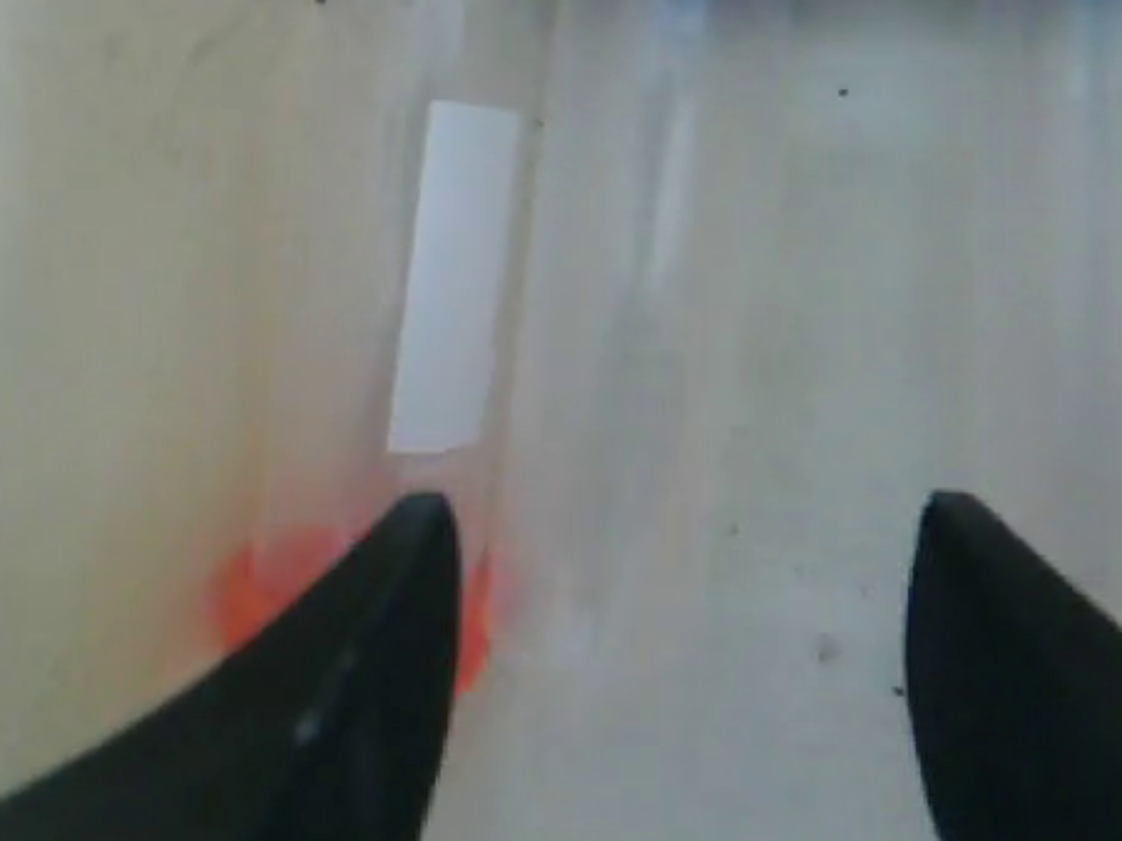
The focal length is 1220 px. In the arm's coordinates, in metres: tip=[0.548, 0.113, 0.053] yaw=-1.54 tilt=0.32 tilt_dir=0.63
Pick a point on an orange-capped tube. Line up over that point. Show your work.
Orange-capped tube: pixel (439, 282)
Going straight down, the gripper lands at: (746, 467)
Offset right in the image ≈ -0.039 m
Offset up in the image ≈ 0.024 m
Image right, in the arm's axes = (cos(yaw), sin(yaw)) = (cos(-1.54), sin(-1.54)) = (0.031, -1.000)
Image up, in the arm's axes = (-sin(yaw), cos(yaw)) = (1.000, 0.031)
Move = offset right · image right + offset up · image up = -0.039 · (0.031, -1.000) + 0.024 · (1.000, 0.031) = (0.023, 0.040) m
New position = tip + move = (0.548, 0.113) + (0.023, 0.040) = (0.571, 0.153) m
Distance to move = √(0.023² + 0.040²) = 0.046 m
Lined up before moving (within 0.02 m)? 0.046 ≥ 0.02, so no
